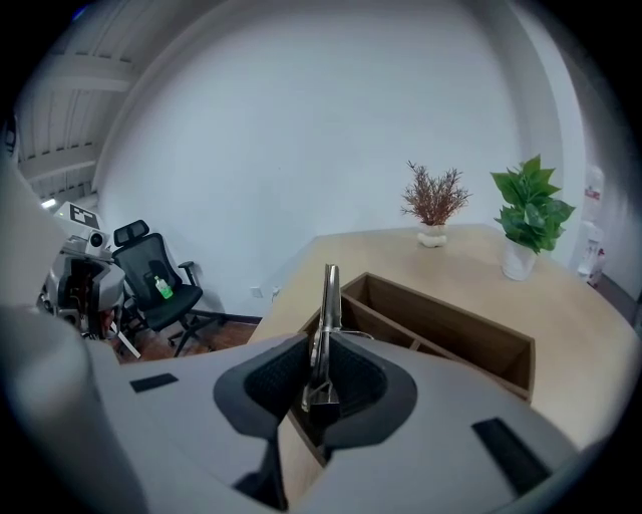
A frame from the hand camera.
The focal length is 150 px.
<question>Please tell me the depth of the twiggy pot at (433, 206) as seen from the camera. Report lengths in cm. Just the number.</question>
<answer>40.6</answer>
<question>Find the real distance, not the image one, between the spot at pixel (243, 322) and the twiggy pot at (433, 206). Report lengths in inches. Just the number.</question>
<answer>64.4</answer>
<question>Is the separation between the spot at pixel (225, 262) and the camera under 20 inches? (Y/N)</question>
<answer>N</answer>
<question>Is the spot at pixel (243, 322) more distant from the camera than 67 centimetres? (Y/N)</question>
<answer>Y</answer>
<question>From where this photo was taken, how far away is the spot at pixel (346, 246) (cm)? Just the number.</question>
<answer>60.9</answer>
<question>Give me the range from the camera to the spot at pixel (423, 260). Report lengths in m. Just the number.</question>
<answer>0.402</answer>
